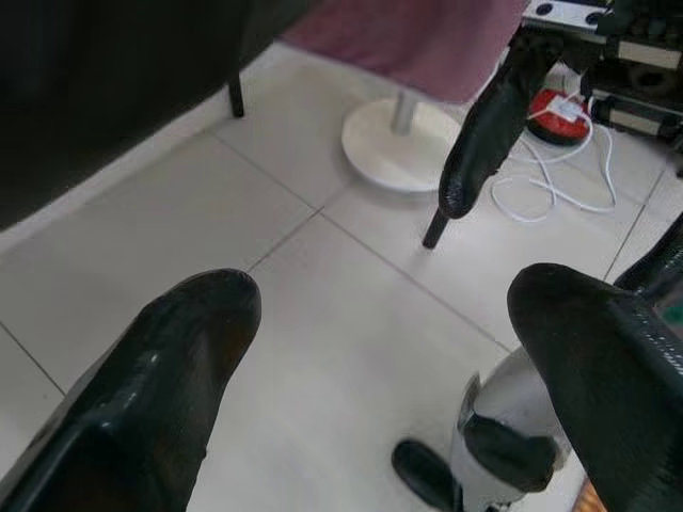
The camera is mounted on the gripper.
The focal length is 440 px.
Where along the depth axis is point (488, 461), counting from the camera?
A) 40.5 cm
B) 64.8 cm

A

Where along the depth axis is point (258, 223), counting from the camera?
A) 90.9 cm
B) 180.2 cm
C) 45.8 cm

A

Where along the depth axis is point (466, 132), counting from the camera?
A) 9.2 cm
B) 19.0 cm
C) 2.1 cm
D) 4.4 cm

B

